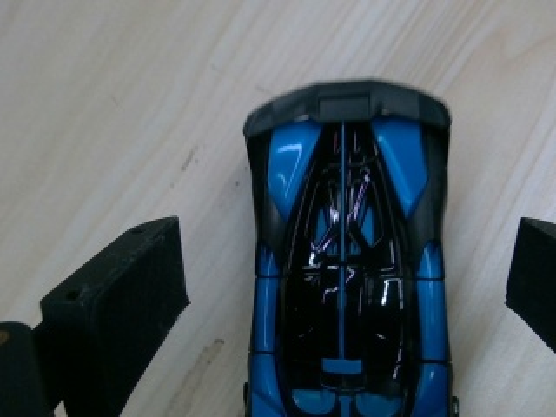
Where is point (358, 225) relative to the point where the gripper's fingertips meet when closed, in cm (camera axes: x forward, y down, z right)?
(0.1, -0.3, 0.5)

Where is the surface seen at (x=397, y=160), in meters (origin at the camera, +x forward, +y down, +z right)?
(0.113, -0.015, 0.037)

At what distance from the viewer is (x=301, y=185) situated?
11.9 centimetres

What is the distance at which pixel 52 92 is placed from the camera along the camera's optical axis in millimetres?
206

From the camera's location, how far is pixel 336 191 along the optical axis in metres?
0.12

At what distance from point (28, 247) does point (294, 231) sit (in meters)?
0.14

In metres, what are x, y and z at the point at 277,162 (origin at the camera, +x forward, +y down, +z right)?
(0.123, -0.015, 0.000)

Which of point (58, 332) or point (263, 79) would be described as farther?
point (263, 79)

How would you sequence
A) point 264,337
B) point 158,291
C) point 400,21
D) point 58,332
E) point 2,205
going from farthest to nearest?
point 2,205
point 400,21
point 264,337
point 158,291
point 58,332

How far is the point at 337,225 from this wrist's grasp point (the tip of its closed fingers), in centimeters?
0.4

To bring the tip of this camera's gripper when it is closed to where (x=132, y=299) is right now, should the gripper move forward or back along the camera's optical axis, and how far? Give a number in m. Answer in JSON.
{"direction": "back", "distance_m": 0.036}

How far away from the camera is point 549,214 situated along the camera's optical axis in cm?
13.0

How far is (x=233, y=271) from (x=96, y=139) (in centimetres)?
9.8

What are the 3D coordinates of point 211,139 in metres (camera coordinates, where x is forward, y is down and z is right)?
(0.175, -0.031, -0.030)

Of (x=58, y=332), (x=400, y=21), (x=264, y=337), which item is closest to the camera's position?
(x=58, y=332)

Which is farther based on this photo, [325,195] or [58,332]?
[325,195]

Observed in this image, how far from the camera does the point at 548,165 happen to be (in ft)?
0.44

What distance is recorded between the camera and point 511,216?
0.438 ft

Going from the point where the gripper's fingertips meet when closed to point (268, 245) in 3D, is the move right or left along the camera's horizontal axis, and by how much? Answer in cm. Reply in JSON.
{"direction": "left", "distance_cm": 2.3}

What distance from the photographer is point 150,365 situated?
0.531ft

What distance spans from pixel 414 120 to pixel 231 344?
0.11 metres

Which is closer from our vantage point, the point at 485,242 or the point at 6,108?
the point at 485,242

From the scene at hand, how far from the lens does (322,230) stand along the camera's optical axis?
116 millimetres

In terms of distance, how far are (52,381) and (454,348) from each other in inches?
4.81

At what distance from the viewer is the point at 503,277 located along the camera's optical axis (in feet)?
0.43

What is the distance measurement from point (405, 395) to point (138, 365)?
72 mm

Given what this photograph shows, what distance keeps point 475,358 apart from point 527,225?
0.07 m
